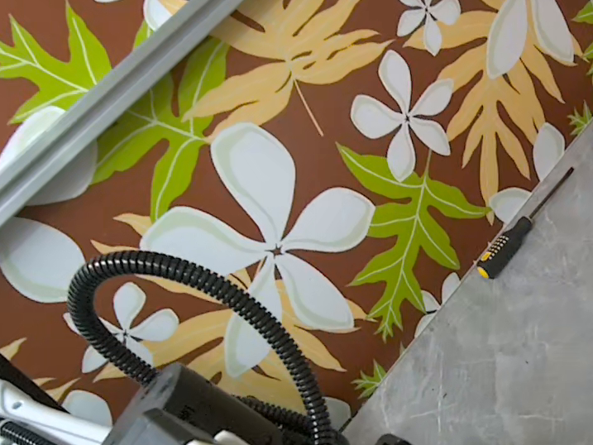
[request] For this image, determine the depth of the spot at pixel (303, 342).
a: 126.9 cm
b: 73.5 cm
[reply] b
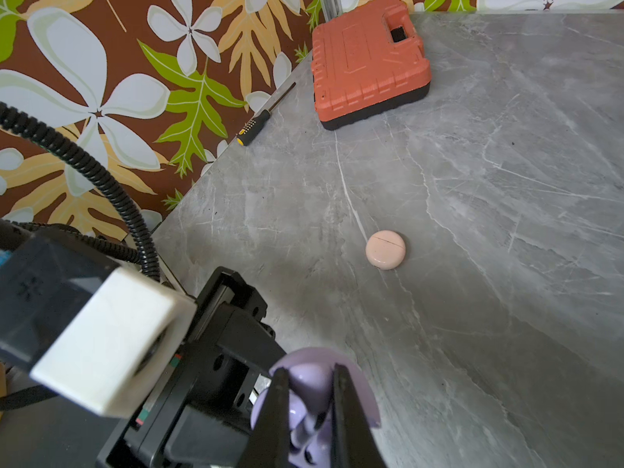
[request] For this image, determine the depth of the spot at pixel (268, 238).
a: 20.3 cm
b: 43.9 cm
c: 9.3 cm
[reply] b
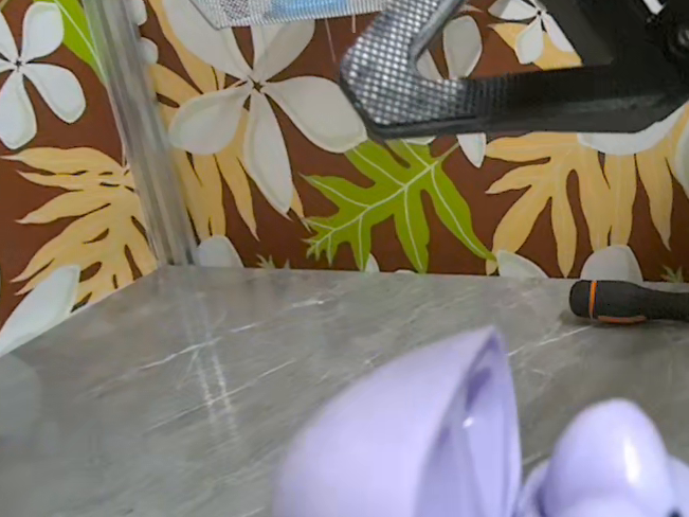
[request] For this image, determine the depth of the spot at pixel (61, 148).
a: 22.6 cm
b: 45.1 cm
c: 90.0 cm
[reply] c
